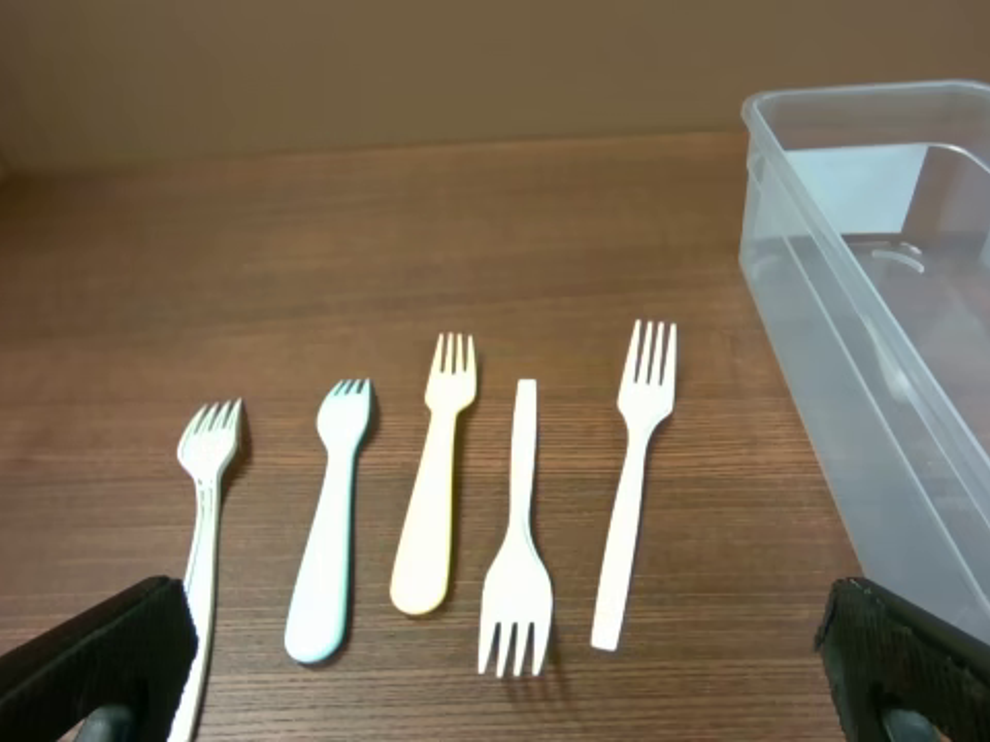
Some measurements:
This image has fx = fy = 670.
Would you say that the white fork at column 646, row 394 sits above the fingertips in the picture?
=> Yes.
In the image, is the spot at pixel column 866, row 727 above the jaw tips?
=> No.
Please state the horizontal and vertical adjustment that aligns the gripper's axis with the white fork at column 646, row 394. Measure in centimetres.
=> Right 6.8 cm / down 8.5 cm.
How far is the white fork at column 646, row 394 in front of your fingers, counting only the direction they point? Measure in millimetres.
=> 226 mm.
